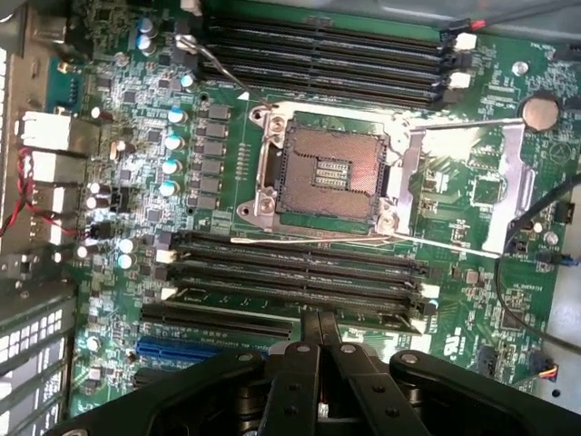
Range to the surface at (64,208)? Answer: about 19.9 centimetres
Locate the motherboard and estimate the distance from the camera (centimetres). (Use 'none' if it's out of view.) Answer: (454,194), 20.9 centimetres
